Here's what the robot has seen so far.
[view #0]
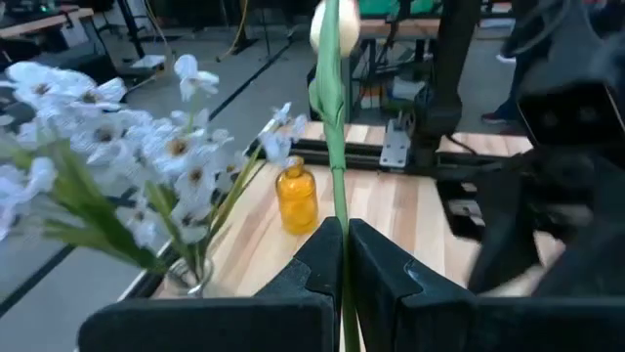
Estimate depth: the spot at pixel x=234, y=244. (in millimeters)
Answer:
529 millimetres
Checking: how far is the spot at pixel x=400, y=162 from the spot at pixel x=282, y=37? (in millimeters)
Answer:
5012 millimetres
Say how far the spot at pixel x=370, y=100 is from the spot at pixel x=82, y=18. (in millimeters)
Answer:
3018 millimetres
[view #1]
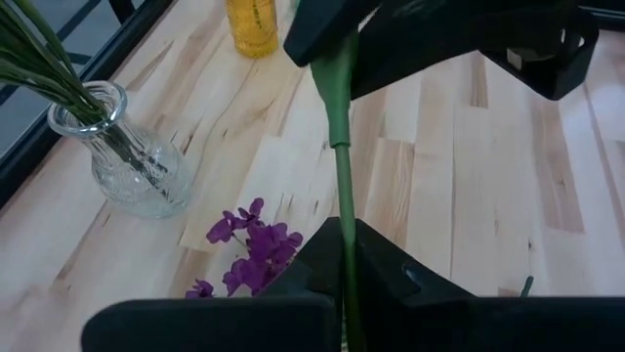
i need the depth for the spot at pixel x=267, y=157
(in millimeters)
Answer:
359 millimetres
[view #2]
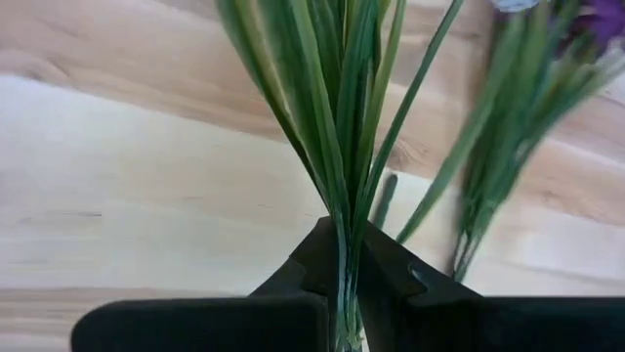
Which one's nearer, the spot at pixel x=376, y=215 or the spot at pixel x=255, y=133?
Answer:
the spot at pixel x=255, y=133
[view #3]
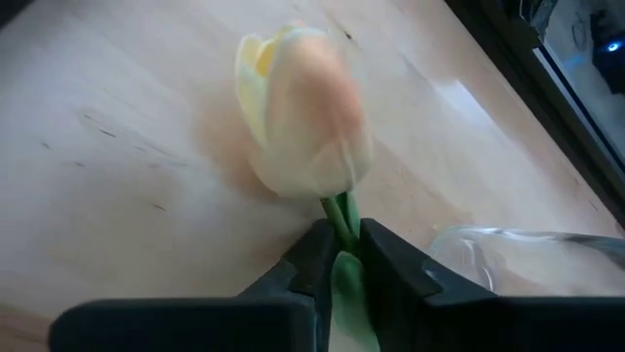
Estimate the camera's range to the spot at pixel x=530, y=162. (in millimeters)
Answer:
198 millimetres
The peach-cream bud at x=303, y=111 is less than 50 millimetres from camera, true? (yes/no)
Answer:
no
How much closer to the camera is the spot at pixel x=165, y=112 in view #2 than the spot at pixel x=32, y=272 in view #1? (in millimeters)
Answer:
145 millimetres
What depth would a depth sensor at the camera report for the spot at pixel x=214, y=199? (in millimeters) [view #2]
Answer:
161 millimetres
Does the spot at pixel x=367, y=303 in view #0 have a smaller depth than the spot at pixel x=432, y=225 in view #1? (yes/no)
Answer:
yes
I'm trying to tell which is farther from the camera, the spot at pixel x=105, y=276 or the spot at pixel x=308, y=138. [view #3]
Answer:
the spot at pixel x=308, y=138
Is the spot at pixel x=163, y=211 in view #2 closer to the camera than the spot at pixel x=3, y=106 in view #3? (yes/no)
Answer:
no
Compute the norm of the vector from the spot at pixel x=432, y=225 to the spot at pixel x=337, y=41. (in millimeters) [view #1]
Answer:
267 millimetres
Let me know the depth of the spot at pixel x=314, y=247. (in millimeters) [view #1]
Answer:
82 millimetres
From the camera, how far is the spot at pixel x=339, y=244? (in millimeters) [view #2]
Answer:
85 millimetres
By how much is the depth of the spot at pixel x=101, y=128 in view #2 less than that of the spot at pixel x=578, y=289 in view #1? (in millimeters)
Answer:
153 millimetres
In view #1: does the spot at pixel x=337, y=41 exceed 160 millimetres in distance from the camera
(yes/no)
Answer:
no
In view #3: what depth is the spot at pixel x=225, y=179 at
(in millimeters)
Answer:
97 millimetres
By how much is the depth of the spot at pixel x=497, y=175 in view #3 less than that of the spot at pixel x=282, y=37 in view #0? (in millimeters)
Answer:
4889 millimetres
